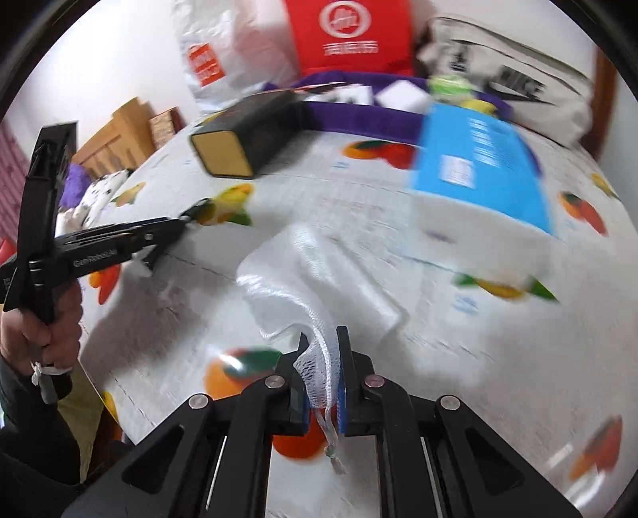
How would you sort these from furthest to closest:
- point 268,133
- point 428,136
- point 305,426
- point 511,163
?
point 268,133
point 428,136
point 511,163
point 305,426

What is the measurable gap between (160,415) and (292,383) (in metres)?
0.114

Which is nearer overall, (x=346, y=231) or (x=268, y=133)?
(x=346, y=231)

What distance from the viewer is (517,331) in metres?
0.111

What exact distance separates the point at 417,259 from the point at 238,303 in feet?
0.391

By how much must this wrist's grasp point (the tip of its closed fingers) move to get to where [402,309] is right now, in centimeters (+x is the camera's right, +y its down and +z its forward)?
(4.3, -1.5, 0.4)

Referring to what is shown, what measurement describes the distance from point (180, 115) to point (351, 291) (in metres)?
0.932

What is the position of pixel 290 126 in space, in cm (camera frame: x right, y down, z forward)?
(-4.0, -17.2, 25.2)

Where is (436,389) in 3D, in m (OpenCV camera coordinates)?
(0.057, 0.060, 0.106)

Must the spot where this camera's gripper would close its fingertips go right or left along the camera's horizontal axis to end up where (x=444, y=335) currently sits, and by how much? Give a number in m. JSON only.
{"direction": "right", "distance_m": 0.065}

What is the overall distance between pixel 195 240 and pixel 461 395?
0.746 feet

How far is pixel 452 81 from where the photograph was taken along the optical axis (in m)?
0.211

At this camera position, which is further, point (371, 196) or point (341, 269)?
point (371, 196)

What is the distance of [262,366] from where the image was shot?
0.417 ft

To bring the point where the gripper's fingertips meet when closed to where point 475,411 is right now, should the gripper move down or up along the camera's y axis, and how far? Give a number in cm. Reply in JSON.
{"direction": "down", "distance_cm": 3.6}

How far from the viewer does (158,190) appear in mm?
275

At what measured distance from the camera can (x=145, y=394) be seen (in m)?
0.122

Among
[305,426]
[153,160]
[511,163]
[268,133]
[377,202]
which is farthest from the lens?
[153,160]

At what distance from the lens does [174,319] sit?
152 millimetres

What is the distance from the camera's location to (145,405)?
11.7 cm

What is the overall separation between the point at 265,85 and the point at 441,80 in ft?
0.847

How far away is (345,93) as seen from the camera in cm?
28.5

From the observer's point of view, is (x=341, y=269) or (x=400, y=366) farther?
(x=341, y=269)

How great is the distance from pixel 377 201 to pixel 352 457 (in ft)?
0.580

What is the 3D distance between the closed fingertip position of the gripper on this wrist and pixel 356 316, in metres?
0.021

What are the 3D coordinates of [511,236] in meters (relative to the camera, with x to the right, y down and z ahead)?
(0.098, -0.018, 0.100)

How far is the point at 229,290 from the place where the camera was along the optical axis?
159 mm
